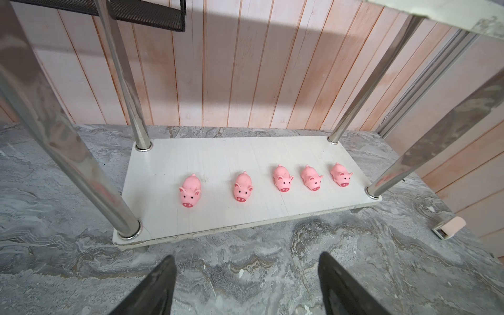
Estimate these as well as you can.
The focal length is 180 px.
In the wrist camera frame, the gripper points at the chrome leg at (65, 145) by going up.
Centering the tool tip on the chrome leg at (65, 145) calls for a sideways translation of 13 centimetres to the left.
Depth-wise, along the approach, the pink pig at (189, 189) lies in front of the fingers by 16 centimetres.
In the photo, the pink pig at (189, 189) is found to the left of the gripper.
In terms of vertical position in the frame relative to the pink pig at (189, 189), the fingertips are further down.
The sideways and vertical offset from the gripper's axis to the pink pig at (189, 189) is 9 centimetres to the left and 7 centimetres down.
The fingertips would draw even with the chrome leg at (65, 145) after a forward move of 6 centimetres.
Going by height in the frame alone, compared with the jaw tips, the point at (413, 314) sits lower.
